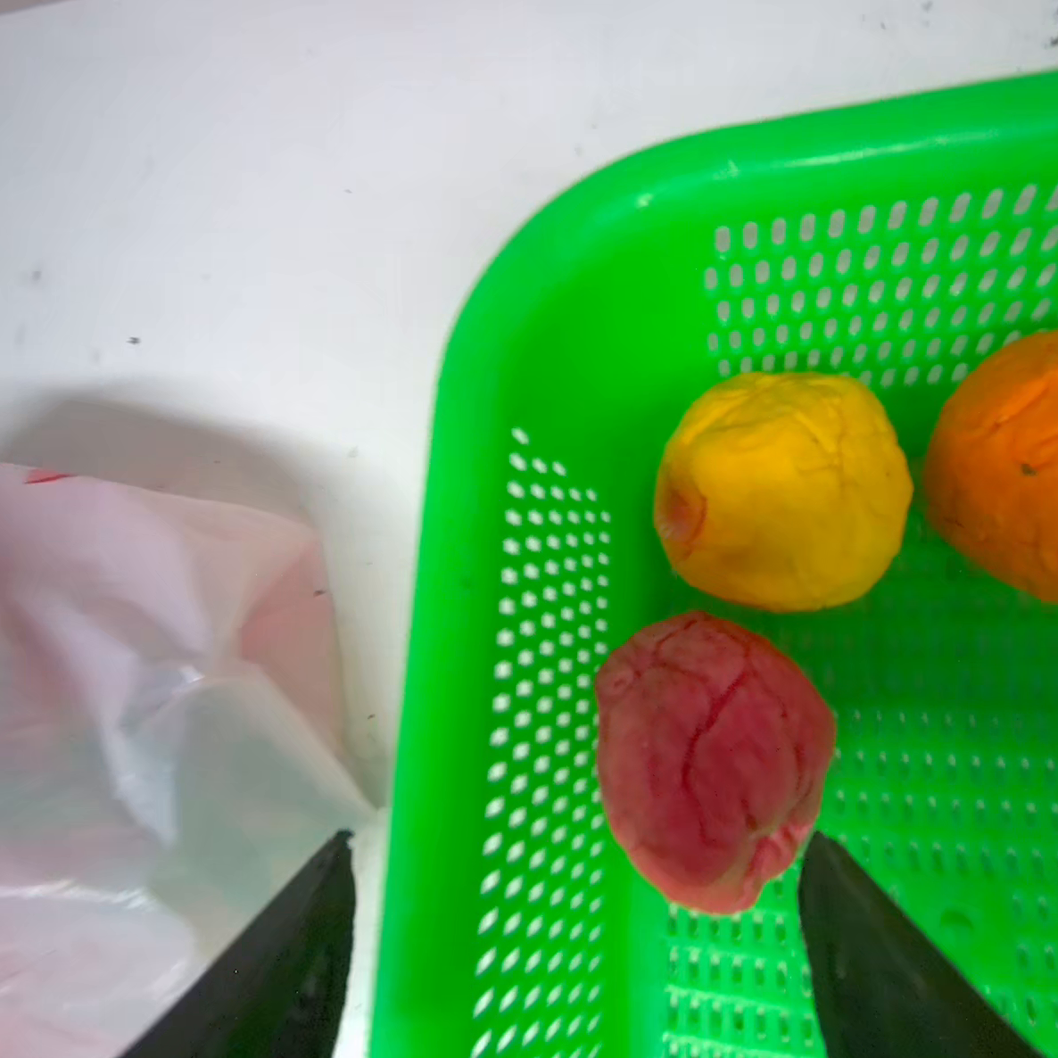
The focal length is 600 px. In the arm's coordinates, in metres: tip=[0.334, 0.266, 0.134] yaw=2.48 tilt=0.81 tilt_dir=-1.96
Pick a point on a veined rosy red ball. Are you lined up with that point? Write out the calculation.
Veined rosy red ball: at (714, 760)
Where the gripper would land if lowered vertically: (637, 819)
Gap right in the image ≈ 0.020 m
Gap up in the image ≈ 0.013 m
Image right, in the arm's axes = (cos(yaw), sin(yaw)) = (cos(2.48), sin(2.48)) = (-0.789, 0.614)
Image up, in the arm's axes = (-sin(yaw), cos(yaw)) = (-0.614, -0.789)
Move = gap right * image right + gap up * image up = 0.020 * (-0.789, 0.614) + 0.013 * (-0.614, -0.789) = (-0.024, 0.002) m
New position = tip + move = (0.334, 0.266) + (-0.024, 0.002) = (0.310, 0.268) m
Length of the move = sqrt((-0.024)^2 + 0.002^2) = 0.024 m
Lined up (within 0.02 m)? 0.024 >= 0.02, so no
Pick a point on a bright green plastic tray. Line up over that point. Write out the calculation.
Bright green plastic tray: at (933, 119)
Where the gripper would land if lowered vertically: (637, 819)
Gap right in the image ≈ 0.081 m
Gap up in the image ≈ 0.148 m
Image right, in the arm's axes = (cos(yaw), sin(yaw)) = (cos(2.48), sin(2.48)) = (-0.789, 0.614)
Image up, in the arm's axes = (-sin(yaw), cos(yaw)) = (-0.614, -0.789)
Move = gap right * image right + gap up * image up = 0.081 * (-0.789, 0.614) + 0.148 * (-0.614, -0.789) = (-0.155, -0.067) m
New position = tip + move = (0.334, 0.266) + (-0.155, -0.067) = (0.179, 0.199) m
Length of the move = sqrt((-0.155)^2 + (-0.067)^2) = 0.169 m
Lined up before the move (within 0.02 m)? 0.169 >= 0.02, so no
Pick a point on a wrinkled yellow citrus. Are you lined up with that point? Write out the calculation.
Wrinkled yellow citrus: at (785, 491)
Where the gripper would land if lowered vertically: (637, 819)
Gap right in the image ≈ 0.042 m
Gap up in the image ≈ 0.073 m
Image right, in the arm's axes = (cos(yaw), sin(yaw)) = (cos(2.48), sin(2.48)) = (-0.789, 0.614)
Image up, in the arm's axes = (-sin(yaw), cos(yaw)) = (-0.614, -0.789)
Move = gap right * image right + gap up * image up = 0.042 * (-0.789, 0.614) + 0.073 * (-0.614, -0.789) = (-0.078, -0.032) m
New position = tip + move = (0.334, 0.266) + (-0.078, -0.032) = (0.256, 0.234) m
Length of the move = sqrt((-0.078)^2 + (-0.032)^2) = 0.084 m
Lined up (within 0.02 m)? 0.084 >= 0.02, so no
